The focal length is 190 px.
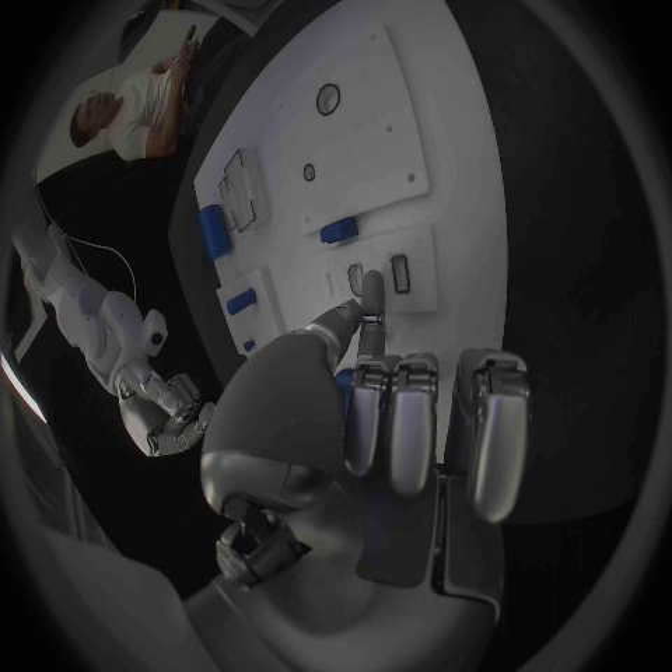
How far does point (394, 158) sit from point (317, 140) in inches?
2.50

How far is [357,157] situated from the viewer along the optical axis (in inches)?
4.44

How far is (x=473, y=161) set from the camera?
8.4 centimetres

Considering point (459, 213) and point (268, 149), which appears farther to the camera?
point (268, 149)

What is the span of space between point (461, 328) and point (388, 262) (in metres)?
0.069

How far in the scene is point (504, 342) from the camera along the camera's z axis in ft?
0.386

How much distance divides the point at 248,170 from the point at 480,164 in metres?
0.200

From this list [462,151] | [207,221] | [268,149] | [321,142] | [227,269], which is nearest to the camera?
[462,151]

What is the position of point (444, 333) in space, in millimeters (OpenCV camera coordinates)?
(83, -2, 139)

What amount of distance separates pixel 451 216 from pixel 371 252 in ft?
0.201

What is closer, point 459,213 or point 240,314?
point 459,213

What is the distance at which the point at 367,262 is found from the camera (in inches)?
5.62

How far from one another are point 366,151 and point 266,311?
6.92 inches

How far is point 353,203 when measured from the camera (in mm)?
129

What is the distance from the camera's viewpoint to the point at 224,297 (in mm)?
270

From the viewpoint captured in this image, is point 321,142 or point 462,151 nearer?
point 462,151

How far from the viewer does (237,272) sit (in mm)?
249

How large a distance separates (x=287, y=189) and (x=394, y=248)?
0.367 ft

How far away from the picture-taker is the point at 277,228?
18.3cm

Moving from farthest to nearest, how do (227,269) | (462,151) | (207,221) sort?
(227,269)
(207,221)
(462,151)

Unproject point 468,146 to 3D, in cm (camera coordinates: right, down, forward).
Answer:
(8.1, -9.7, 8.1)

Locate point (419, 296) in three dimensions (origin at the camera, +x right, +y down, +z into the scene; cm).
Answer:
(5.8, -2.4, 13.1)

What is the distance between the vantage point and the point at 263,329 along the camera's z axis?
24.3 cm
